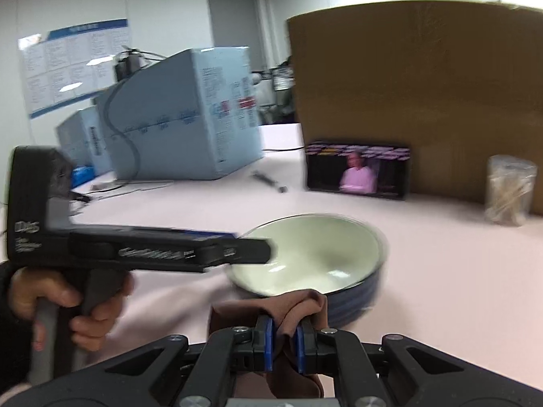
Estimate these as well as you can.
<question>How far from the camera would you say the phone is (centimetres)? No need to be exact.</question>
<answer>The phone sits about 40 cm away.</answer>
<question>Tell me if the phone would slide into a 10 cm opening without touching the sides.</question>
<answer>Yes.</answer>
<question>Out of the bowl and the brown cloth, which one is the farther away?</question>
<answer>It would be the bowl.</answer>
